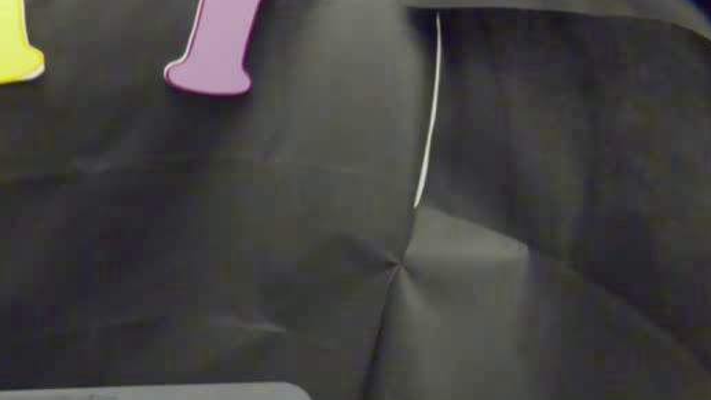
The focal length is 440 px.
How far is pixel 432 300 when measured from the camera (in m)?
0.724

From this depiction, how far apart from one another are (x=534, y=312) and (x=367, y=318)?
32.0 centimetres

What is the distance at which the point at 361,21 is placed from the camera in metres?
0.700

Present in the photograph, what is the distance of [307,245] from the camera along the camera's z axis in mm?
801

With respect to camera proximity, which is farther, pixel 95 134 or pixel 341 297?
pixel 341 297

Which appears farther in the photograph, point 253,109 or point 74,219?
point 253,109

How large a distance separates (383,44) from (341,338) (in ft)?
1.995

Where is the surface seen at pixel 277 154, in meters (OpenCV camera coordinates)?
(-0.131, -0.091, 0.772)

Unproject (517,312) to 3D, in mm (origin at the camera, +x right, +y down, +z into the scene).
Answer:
(255, 164, 620)

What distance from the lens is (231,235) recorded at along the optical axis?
782mm

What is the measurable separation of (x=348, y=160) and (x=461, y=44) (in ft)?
1.060

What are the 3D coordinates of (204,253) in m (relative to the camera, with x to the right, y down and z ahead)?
(-0.275, 0.111, 0.769)

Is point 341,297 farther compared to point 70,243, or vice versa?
point 341,297

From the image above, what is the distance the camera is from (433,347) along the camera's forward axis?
2.311 feet

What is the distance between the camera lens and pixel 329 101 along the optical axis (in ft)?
2.422

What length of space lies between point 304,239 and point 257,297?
0.543 ft

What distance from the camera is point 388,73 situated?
719 mm

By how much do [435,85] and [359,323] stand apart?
1.664 ft

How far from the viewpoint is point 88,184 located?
2.012 feet

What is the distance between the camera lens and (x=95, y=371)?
0.713 metres

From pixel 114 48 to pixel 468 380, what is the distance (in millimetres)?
789
